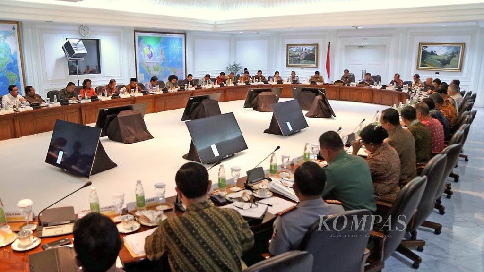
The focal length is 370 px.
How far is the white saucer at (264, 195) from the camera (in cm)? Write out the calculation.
Edges: (252, 194), (273, 194)
True size ≈ 16.6 cm
Apparent size = 273 - 252 = 21 px
Distance = focal length × true size / apparent size = 370 × 16.6 / 21 = 292.5 cm
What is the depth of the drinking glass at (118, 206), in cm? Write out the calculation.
Edges: (118, 192), (118, 220)
True size ≈ 20.1 cm
Apparent size = 220 - 192 = 28 px
Distance = focal length × true size / apparent size = 370 × 20.1 / 28 = 265.6 cm
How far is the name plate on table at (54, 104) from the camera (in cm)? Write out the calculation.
Edges: (47, 105), (60, 103)
True size ≈ 27.9 cm
Apparent size = √((60 - 47)² + (105 - 103)²) = 13 px
Distance = focal length × true size / apparent size = 370 × 27.9 / 13 = 794.1 cm
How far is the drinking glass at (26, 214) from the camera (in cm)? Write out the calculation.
Edges: (24, 198), (29, 230)
True size ≈ 21.8 cm
Apparent size = √((29 - 24)² + (230 - 198)²) = 32 px
Distance = focal length × true size / apparent size = 370 × 21.8 / 32 = 252.1 cm
